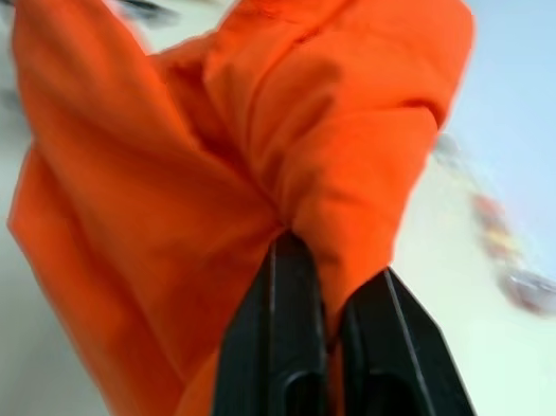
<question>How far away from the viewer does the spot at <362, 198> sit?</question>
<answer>about 7.1 cm</answer>
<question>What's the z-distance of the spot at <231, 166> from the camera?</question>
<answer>about 10.7 cm</answer>
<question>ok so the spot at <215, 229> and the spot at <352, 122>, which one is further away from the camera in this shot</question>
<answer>the spot at <215, 229></answer>
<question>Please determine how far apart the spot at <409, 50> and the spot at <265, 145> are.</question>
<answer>about 4.2 cm</answer>
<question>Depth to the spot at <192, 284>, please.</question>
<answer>about 10.9 cm</answer>
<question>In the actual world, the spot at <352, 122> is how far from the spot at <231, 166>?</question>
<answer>about 3.8 cm</answer>
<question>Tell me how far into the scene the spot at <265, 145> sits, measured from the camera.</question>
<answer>about 9.3 cm</answer>
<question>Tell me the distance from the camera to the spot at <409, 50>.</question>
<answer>about 9.8 cm</answer>
